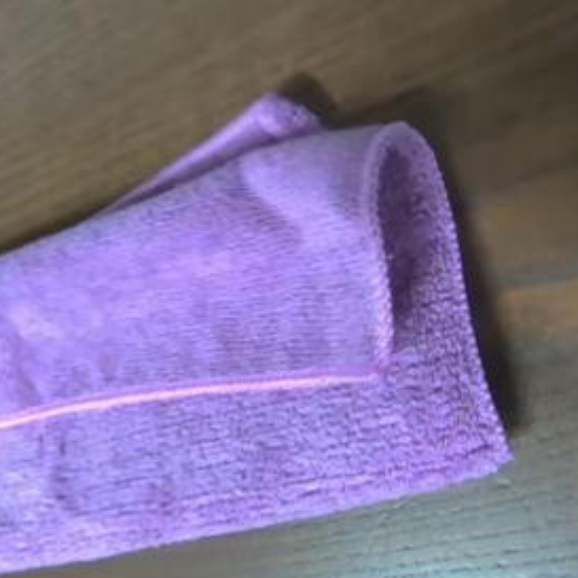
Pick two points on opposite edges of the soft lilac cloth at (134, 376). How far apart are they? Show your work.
Real size ≈ 10.6 cm
Endpoints: (97, 214), (173, 540)
Apparent size = √((173 − 97)² + (540 − 214)²) = 335 px
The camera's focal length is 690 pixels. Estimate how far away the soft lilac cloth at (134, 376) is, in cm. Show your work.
Distance = focal length × real size / apparent size = 690 × 10.6 / 335 = 21.8 cm
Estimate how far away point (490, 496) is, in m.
0.18
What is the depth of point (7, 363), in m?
0.25
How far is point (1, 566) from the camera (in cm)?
25.6
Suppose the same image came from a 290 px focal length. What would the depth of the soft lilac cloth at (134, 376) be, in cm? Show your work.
Distance = focal length × real size / apparent size = 290 × 10.6 / 335 = 9.2 cm
